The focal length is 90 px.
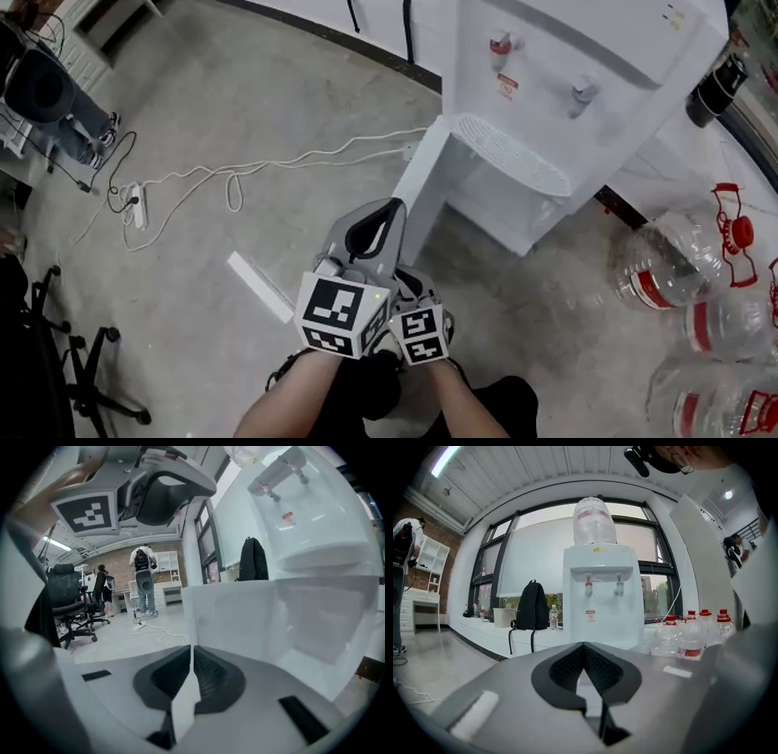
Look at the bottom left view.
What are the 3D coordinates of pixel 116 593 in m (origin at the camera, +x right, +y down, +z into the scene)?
(-2.776, -0.264, 2.679)

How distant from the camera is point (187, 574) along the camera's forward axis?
3.26 m

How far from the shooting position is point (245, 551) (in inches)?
31.27

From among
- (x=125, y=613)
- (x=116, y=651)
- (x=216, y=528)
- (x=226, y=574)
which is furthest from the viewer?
(x=125, y=613)

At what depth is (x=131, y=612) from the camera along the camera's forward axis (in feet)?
8.17

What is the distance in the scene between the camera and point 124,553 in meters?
2.82

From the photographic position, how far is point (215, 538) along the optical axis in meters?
1.52

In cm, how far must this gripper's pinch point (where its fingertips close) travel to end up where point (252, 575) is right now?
84.3

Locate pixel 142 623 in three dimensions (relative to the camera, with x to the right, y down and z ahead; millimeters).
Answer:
(-781, 356, 1250)

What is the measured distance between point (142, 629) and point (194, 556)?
2227mm

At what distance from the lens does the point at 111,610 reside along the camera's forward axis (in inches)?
84.37

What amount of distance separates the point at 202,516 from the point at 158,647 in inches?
119.66

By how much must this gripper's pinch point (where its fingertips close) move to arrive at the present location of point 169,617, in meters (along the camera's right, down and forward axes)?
(-0.412, 0.237, 1.416)

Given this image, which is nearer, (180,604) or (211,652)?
(211,652)

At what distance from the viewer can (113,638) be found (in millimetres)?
828

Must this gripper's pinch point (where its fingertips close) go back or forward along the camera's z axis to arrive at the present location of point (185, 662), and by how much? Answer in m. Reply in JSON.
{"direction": "back", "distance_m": 0.019}

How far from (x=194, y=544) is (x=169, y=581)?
1548 mm

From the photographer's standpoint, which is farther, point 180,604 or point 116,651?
point 180,604

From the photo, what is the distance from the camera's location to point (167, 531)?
3.03 meters

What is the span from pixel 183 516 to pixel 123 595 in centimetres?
338.8

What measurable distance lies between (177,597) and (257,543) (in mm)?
2998

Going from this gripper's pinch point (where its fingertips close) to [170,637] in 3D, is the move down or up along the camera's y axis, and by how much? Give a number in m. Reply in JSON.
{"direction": "down", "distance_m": 0.294}

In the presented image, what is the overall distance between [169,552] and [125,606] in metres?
2.55

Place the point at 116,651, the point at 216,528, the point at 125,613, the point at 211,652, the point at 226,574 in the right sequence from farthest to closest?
the point at 125,613
the point at 216,528
the point at 226,574
the point at 116,651
the point at 211,652

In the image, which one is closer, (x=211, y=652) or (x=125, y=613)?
(x=211, y=652)

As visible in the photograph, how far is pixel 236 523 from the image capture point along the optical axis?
1.01 metres

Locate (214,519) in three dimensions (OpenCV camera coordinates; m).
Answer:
(0.420, -1.637, 1.436)
